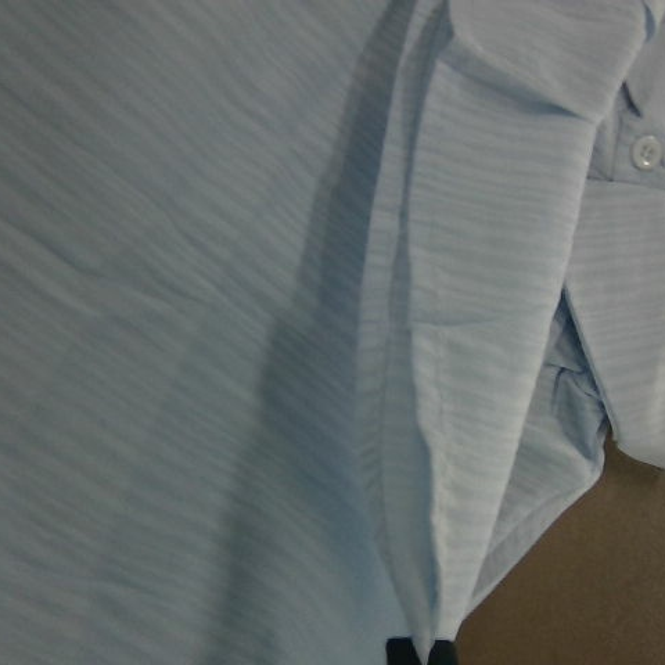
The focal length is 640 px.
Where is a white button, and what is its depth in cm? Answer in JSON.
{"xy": [647, 146], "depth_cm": 23.9}
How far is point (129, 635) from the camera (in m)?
0.163
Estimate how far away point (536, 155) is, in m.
0.196
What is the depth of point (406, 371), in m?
0.171
